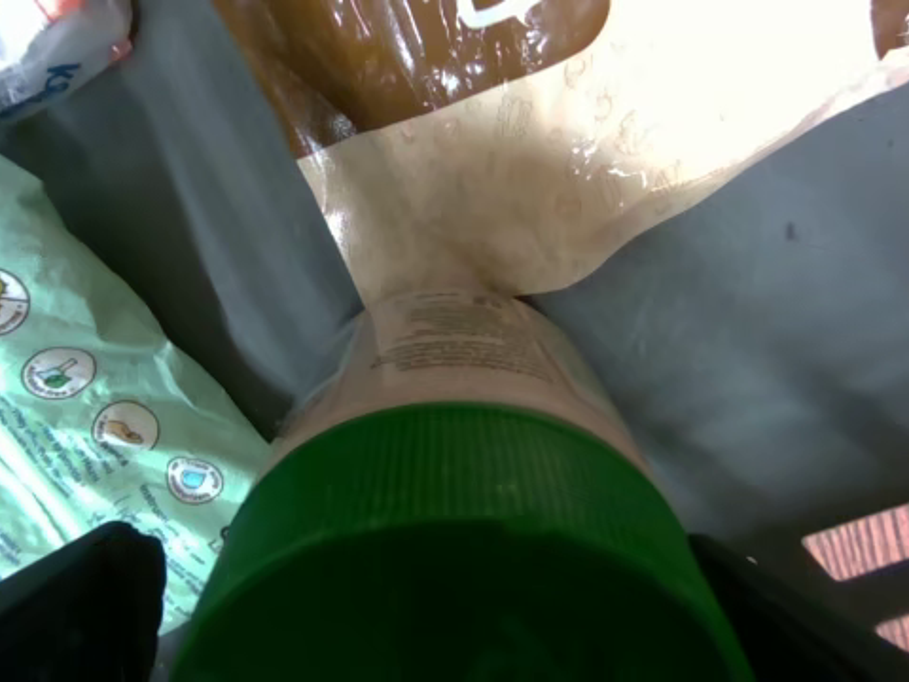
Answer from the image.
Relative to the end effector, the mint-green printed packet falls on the left.
